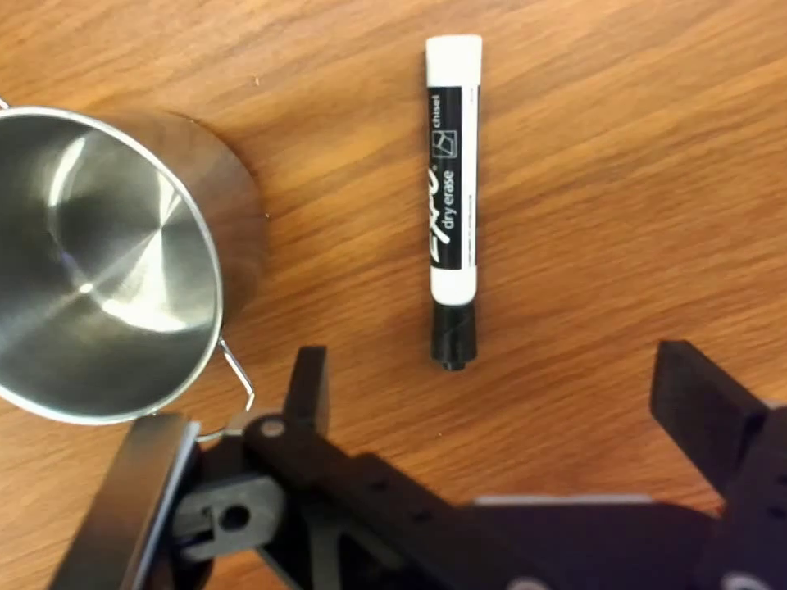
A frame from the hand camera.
Width-wise, the black marker comes in at 0.7 inches.
Relative to the camera, the reddish-brown table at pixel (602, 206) sits at a depth of 9.2 inches.
Straight-line distance, the reddish-brown table to the small metal cup at pixel (70, 270): 8.5 inches.
The estimate for the length of the black marker is 5.1 inches.
